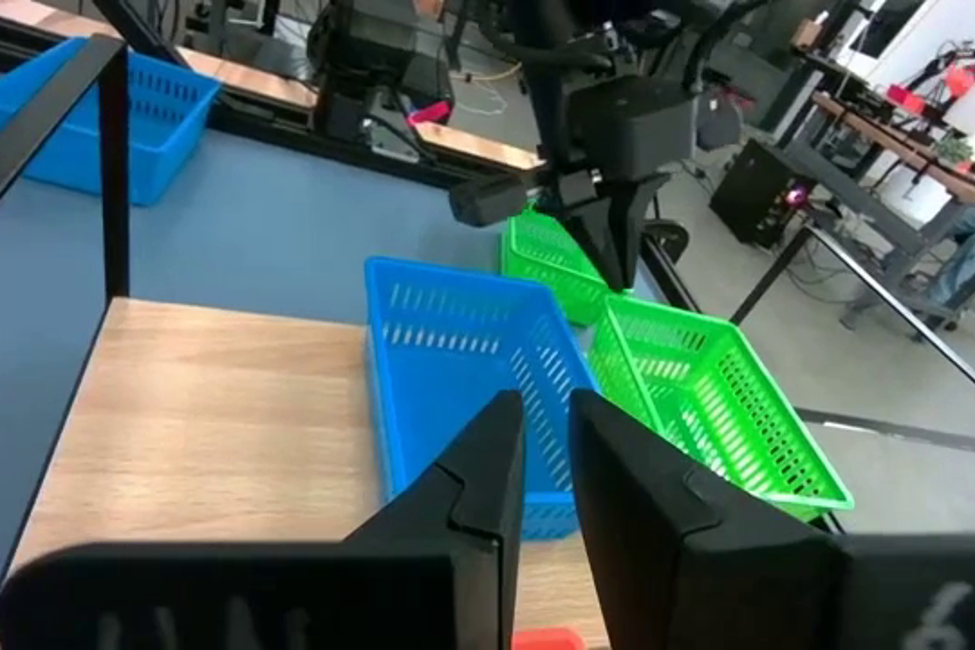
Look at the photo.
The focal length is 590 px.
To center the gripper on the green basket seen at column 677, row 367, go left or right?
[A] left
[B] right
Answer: [B] right
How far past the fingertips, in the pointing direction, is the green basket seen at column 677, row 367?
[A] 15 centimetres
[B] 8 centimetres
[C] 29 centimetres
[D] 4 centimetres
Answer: [C] 29 centimetres
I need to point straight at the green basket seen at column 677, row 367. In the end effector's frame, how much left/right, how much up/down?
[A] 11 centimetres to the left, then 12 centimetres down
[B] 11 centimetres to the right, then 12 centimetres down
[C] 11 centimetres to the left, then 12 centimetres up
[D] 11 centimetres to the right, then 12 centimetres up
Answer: [B] 11 centimetres to the right, then 12 centimetres down
